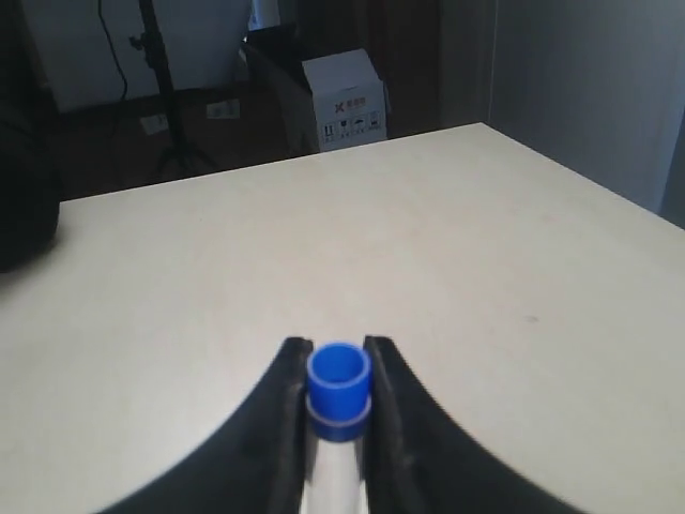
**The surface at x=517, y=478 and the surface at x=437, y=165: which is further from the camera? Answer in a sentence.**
It would be the surface at x=437, y=165.

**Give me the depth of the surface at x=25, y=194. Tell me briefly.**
Roughly 49.7 cm from the viewpoint.

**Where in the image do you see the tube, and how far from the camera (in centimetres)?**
x=339, y=411, 9.3 cm

